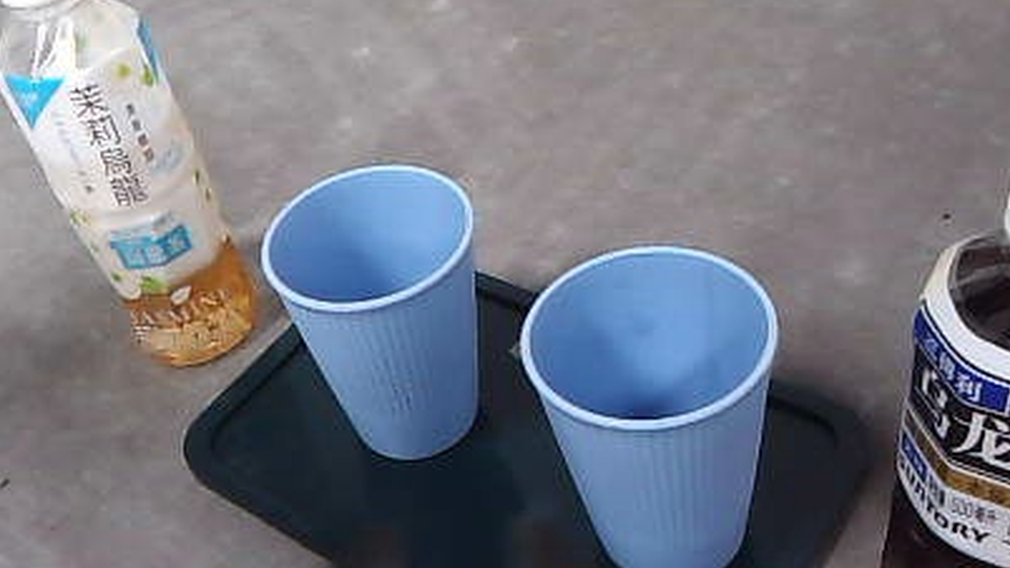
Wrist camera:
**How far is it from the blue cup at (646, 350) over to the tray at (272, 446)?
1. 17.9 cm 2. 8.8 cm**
1

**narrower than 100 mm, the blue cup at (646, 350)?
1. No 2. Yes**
2

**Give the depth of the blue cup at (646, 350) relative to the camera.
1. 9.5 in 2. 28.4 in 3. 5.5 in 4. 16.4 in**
4

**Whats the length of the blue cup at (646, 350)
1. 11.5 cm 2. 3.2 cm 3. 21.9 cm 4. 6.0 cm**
1

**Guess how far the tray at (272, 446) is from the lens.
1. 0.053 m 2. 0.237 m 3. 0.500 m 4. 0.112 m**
3

